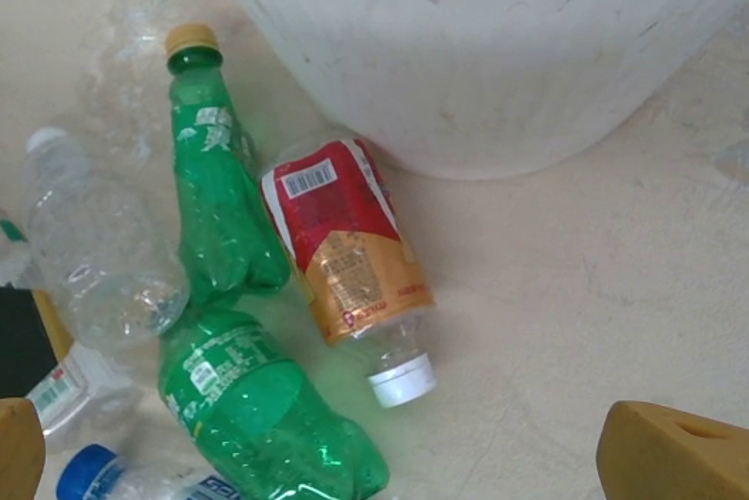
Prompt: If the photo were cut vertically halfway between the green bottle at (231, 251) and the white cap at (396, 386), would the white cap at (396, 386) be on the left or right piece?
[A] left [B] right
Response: [B] right

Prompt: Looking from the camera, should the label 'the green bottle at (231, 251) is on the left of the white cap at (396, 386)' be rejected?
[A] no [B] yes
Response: [A] no

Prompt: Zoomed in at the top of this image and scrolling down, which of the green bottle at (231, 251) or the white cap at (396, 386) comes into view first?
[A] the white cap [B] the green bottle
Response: [B] the green bottle

